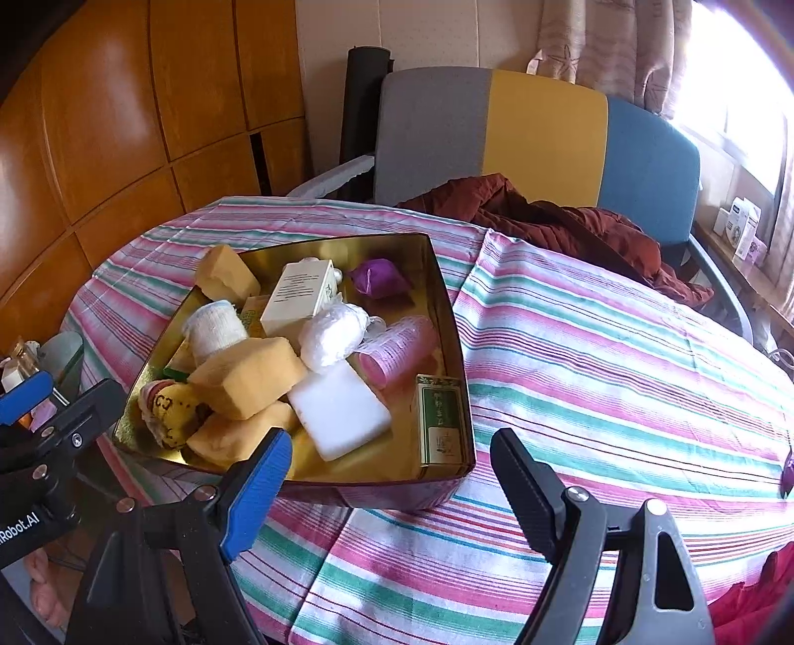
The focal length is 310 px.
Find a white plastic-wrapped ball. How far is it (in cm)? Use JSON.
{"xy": [331, 336], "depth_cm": 22.2}
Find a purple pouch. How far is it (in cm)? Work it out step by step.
Location: (380, 279)
Edges: (353, 283), (401, 274)
Size in the image = sqrt((401 - 353)**2 + (283 - 274)**2) = 49 px
True size ~ 5.3 cm
Distance = focal length * true size / size in the image = 310 * 5.3 / 49 = 33.5 cm
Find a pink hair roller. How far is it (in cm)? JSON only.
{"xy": [398, 351], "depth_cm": 24.0}
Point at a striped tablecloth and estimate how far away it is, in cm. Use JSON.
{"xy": [621, 348], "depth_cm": 27.9}
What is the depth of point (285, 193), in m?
1.203
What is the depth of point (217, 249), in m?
0.303
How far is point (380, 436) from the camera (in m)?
0.225
